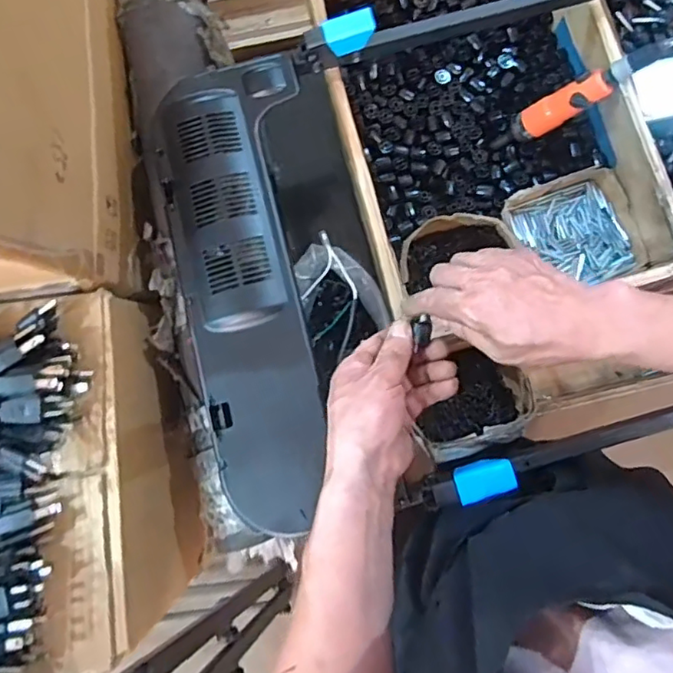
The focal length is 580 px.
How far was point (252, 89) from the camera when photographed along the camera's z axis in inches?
23.67

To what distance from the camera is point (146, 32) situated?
648mm

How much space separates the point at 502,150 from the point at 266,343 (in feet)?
1.470

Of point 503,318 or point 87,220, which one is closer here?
point 503,318

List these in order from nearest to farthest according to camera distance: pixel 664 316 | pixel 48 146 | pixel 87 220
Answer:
pixel 664 316
pixel 48 146
pixel 87 220

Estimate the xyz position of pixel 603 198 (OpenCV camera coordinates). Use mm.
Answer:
(366, -191, 742)

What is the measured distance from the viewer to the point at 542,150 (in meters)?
0.738

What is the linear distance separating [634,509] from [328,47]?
51.4 centimetres

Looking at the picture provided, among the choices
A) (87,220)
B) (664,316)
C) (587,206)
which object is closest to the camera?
(664,316)

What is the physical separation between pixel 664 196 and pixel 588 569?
439 millimetres

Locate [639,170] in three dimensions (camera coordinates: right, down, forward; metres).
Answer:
(0.369, -0.203, 0.652)

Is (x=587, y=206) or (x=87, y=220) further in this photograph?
(x=587, y=206)

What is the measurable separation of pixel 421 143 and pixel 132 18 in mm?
399

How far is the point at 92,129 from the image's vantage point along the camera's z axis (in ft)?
1.872

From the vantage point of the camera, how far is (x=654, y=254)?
67.7 cm

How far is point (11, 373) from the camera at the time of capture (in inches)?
21.23

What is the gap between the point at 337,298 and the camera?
27.36 inches

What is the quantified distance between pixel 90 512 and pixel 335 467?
26.5 centimetres

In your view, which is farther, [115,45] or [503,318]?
[115,45]

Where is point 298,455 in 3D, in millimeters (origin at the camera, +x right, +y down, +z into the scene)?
(-34, 107, 578)

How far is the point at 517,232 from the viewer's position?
0.757 m

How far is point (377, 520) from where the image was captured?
474 mm

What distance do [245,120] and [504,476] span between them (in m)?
0.435
